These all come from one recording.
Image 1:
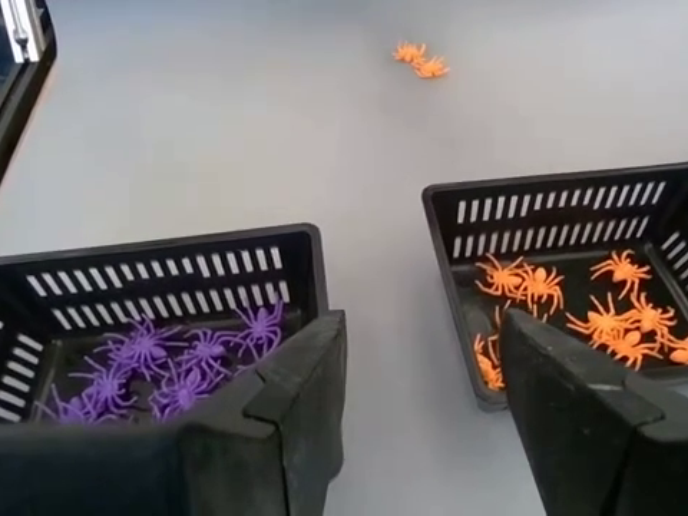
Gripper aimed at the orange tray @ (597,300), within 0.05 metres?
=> no
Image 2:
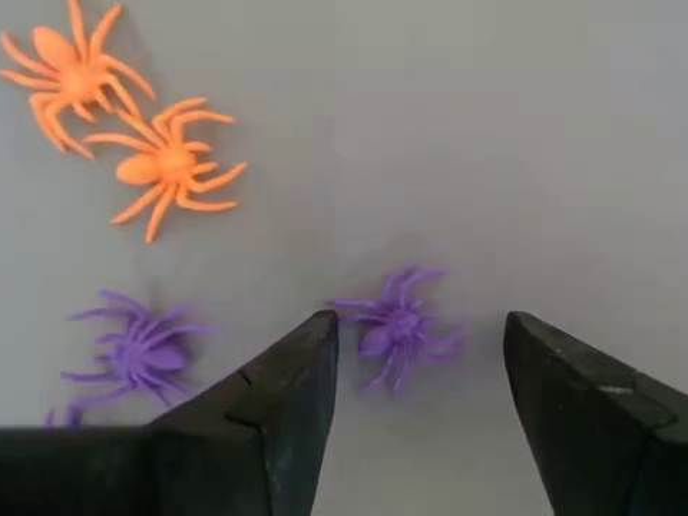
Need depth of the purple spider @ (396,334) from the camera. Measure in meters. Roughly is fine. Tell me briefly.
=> It's 0.11 metres away.
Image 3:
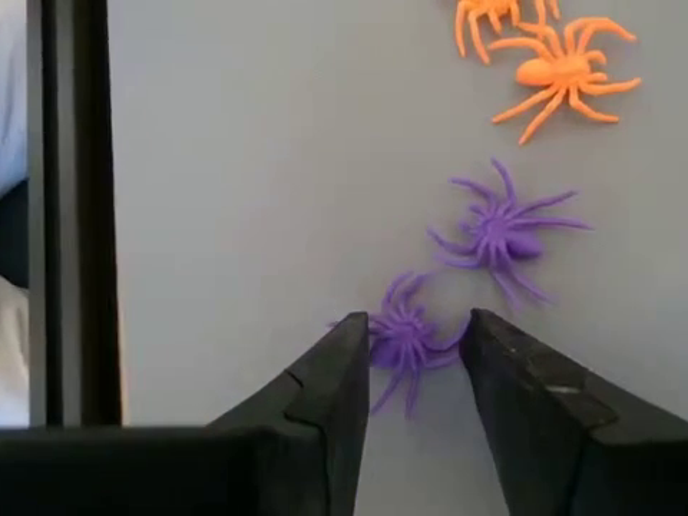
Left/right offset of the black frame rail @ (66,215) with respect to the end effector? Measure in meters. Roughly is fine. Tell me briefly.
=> Looks like 0.10 metres to the left.
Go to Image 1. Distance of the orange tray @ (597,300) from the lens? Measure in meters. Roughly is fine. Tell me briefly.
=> Depth: 0.25 metres.
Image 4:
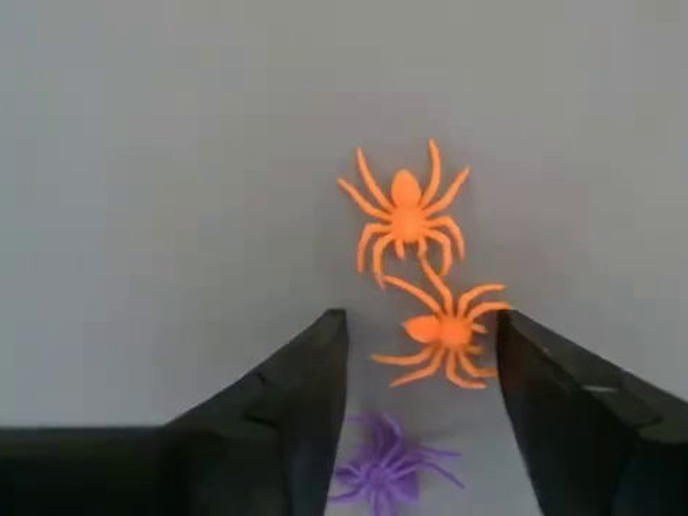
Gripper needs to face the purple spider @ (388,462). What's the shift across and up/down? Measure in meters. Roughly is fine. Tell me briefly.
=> Shift it 0.01 metres to the left and 0.03 metres down.
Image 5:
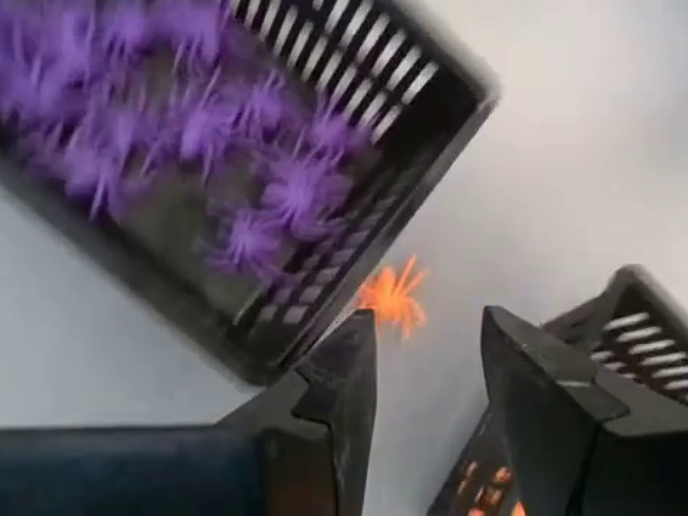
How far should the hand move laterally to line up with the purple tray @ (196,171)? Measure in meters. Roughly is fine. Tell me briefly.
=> That's 0.07 metres to the left.
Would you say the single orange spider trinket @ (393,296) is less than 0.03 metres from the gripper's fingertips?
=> no
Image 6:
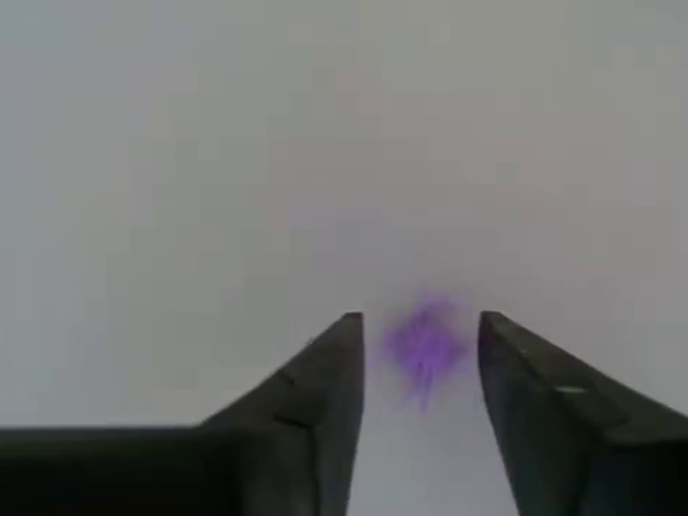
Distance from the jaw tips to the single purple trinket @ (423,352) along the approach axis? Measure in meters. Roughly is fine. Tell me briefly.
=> Approx. 0.03 metres.
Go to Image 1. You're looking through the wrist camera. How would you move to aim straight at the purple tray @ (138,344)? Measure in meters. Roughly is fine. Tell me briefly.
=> Correction is 0.13 metres to the left and 0.07 metres down.
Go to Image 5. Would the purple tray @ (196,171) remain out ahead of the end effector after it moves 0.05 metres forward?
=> yes
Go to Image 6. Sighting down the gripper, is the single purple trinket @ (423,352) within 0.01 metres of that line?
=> no
